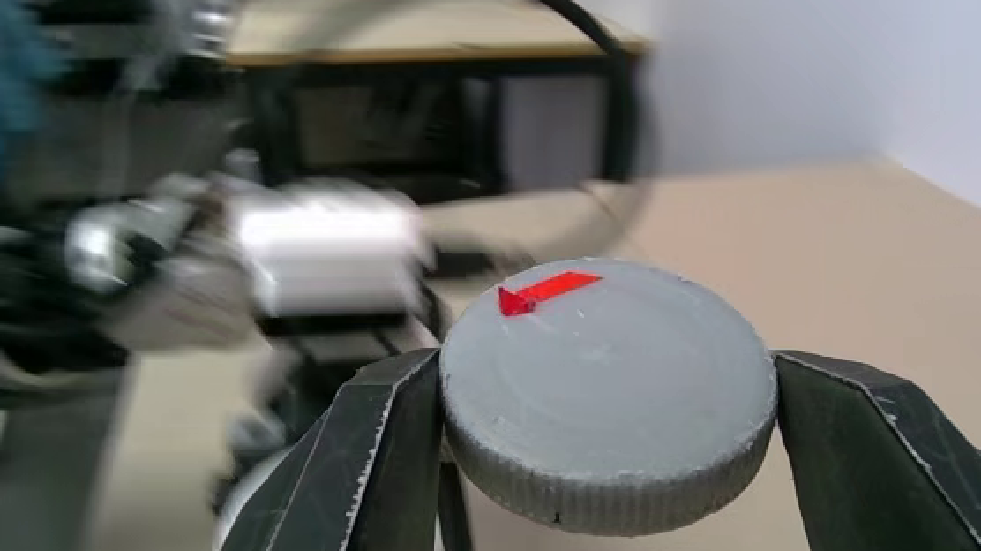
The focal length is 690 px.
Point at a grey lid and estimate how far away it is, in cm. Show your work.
Location: (613, 410)
Edges: (445, 397), (775, 397)
Apparent size = 775 - 445 = 330 px
Real size ≈ 4.4 cm
Distance = focal length × real size / apparent size = 690 × 4.4 / 330 = 9.2 cm
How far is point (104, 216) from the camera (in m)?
0.262
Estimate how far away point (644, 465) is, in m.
0.082
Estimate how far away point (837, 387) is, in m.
0.082
